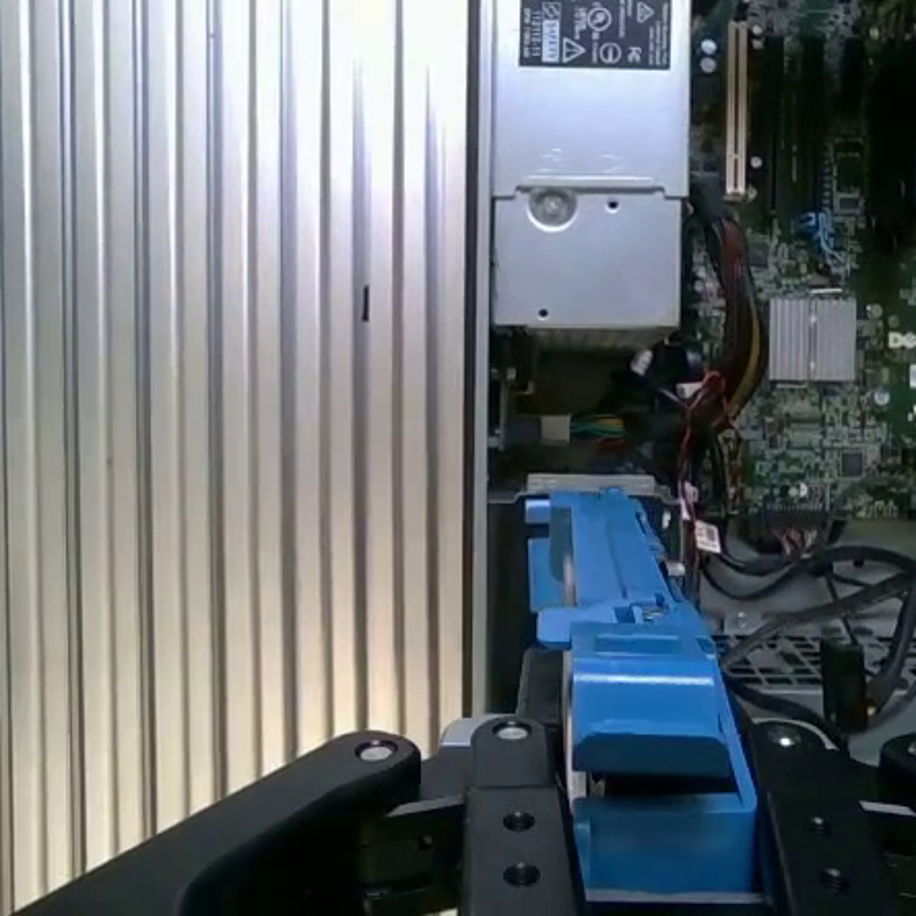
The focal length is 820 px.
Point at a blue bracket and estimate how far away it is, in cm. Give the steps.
Pixel: (650, 725)
Edges: (568, 708), (720, 679)
Size in the image = √((720 - 568)² + (708 - 679)²) = 155 px
Real size ≈ 2.1 cm
Distance from the camera = focal length × real size / size in the image = 820 × 2.1 / 155 = 11.1 cm
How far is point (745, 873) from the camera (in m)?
0.098
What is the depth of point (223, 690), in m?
0.468
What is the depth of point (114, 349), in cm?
46.9
